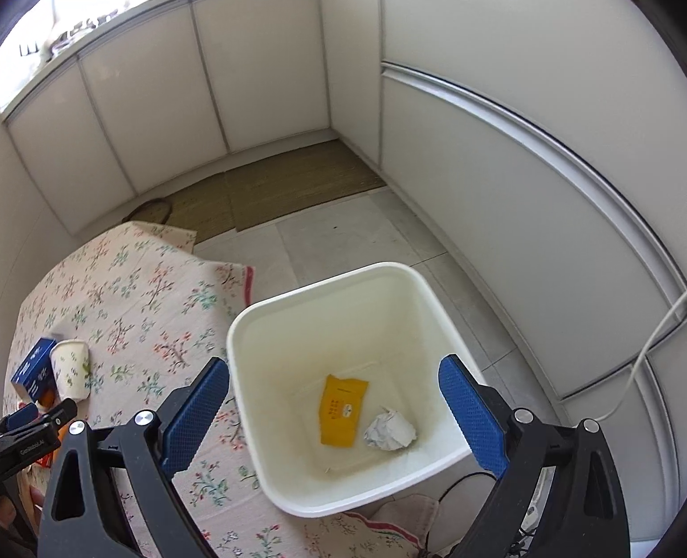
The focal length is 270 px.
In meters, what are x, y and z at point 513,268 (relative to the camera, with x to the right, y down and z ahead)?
(0.291, -0.019, 0.406)

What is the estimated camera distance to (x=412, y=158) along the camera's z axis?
0.576 m

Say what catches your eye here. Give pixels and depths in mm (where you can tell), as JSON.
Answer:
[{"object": "white cable", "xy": [647, 348]}, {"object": "woven mat", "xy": [295, 183], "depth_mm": 863}, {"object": "cup", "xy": [70, 370]}, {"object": "crumpled paper ball", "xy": [391, 432], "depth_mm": 373}, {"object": "white bin", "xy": [339, 312], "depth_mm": 328}, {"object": "yellow packet", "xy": [342, 410], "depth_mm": 425}]

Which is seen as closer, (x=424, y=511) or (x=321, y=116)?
(x=424, y=511)

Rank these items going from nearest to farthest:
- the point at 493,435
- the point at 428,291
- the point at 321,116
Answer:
the point at 493,435, the point at 428,291, the point at 321,116

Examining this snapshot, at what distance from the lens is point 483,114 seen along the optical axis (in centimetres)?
33.0

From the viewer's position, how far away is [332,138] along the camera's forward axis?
1018 millimetres

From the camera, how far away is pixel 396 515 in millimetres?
320

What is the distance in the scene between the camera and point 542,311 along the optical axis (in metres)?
0.361

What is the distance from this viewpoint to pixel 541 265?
340 mm

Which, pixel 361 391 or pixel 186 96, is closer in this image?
pixel 361 391

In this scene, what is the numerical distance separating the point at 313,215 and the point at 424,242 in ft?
1.036

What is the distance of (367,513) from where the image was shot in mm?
333

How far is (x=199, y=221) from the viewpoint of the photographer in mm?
787

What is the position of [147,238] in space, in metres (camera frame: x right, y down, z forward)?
(-0.322, -0.069, 0.367)

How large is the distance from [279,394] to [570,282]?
45.4cm

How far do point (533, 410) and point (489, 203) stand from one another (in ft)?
1.366

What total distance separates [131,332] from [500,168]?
22.60 inches
